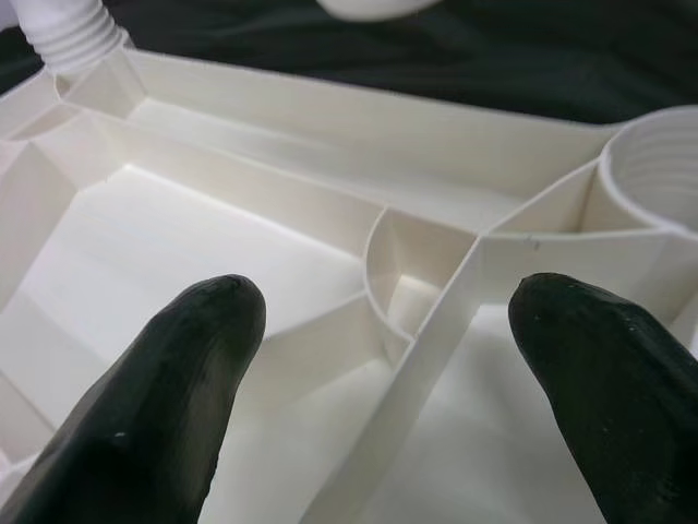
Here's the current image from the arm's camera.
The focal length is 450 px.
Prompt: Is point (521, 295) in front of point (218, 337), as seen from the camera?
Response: No.

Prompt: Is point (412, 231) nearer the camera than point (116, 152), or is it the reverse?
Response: point (412, 231)

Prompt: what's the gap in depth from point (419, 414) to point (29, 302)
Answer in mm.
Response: 81

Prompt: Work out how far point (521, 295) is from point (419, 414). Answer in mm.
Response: 58

